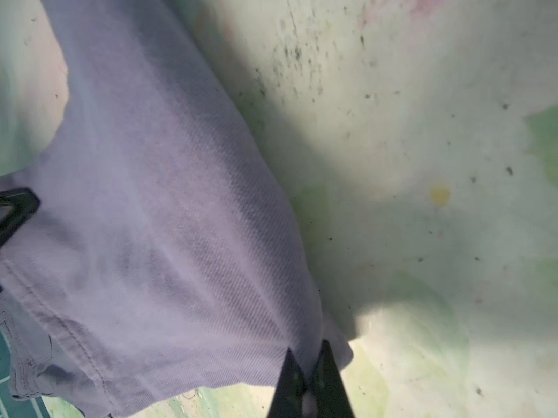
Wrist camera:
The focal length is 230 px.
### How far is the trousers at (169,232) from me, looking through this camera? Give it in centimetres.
12.3 cm

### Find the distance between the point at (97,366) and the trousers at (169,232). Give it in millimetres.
195 mm

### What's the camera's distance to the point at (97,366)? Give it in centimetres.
22.8 cm

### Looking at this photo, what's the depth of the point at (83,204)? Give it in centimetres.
18.4 cm

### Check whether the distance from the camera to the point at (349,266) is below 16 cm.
yes

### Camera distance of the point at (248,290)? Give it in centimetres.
11.5 cm

